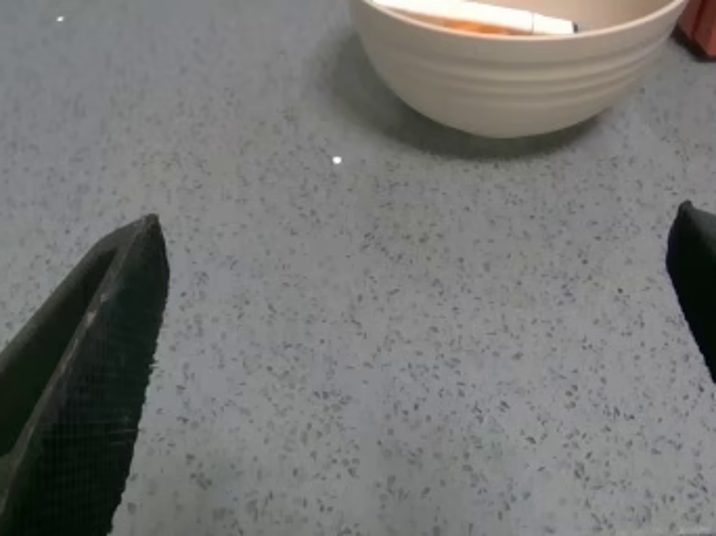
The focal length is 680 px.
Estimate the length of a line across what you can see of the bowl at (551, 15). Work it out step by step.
True size ~ 16.5 cm
Edges: (352, 15), (679, 15)
Size in pixels = 679 - 352 = 327 px
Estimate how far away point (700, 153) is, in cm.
40.1
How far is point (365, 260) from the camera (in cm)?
35.3
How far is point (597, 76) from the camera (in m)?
0.348
